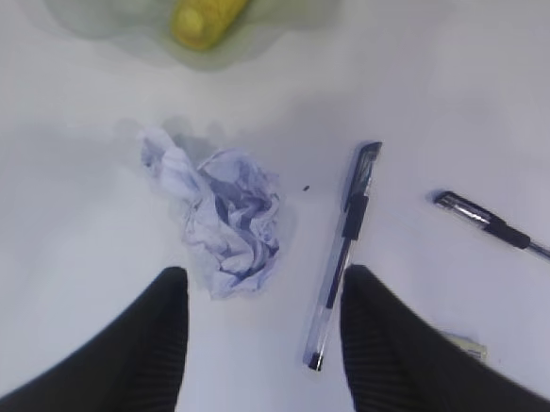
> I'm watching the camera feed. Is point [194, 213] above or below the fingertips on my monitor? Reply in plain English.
In the camera image, point [194, 213] is above the fingertips.
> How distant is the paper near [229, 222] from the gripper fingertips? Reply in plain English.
I estimate 12.5 cm.
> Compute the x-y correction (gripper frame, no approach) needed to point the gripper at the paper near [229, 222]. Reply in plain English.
It's 1.8 cm to the left and 3.7 cm down.
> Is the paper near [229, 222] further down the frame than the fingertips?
No.
